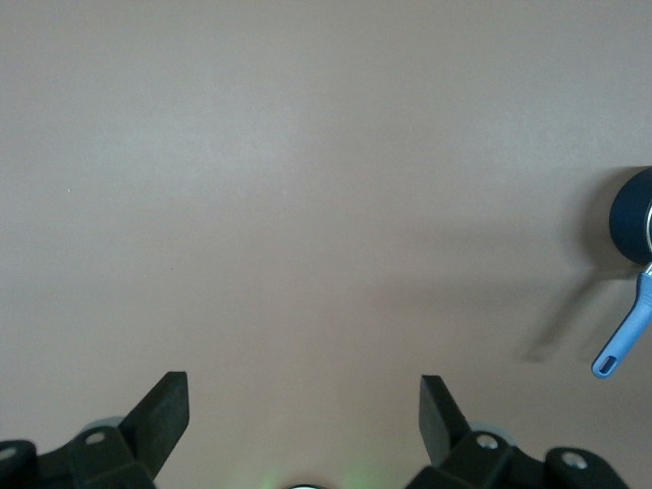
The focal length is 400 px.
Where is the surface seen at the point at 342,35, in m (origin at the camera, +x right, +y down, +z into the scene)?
(0.020, -0.317, 0.582)

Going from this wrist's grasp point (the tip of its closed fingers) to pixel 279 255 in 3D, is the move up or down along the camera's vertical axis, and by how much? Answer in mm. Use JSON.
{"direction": "up", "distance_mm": 52}

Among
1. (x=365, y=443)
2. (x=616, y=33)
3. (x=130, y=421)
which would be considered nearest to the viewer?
(x=130, y=421)

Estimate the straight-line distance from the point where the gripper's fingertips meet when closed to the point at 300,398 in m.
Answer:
0.557

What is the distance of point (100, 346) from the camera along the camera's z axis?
26.69 inches

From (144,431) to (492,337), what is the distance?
0.637 meters

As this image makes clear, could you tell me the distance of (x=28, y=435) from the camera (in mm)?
711

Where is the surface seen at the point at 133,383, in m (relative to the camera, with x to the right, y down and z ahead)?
(-0.343, 0.236, 0.688)

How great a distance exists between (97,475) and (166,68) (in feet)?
2.095

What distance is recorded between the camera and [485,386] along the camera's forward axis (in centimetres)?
67.0

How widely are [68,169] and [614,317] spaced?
91.9 centimetres

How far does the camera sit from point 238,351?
672 mm

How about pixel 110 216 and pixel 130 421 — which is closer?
pixel 130 421

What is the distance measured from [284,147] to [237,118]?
0.084 meters

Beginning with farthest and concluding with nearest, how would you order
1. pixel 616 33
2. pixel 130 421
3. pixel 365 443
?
pixel 365 443 > pixel 616 33 > pixel 130 421

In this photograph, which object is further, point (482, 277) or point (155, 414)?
point (482, 277)

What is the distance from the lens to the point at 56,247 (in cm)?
65.0

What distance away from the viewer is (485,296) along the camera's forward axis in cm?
64.3

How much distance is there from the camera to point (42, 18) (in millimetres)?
591

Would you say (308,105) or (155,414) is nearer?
(155,414)

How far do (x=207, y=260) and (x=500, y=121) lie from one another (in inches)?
20.04

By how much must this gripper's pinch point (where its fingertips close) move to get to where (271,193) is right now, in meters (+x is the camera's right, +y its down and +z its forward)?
(-0.081, -0.150, 0.460)

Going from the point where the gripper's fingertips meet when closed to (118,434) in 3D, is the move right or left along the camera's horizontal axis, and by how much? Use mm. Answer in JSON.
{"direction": "left", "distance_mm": 49}

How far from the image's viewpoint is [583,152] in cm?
60.0

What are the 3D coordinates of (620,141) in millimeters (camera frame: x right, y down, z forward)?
(444, -164, 596)

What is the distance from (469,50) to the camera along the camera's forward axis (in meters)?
0.581

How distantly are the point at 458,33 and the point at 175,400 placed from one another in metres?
0.625
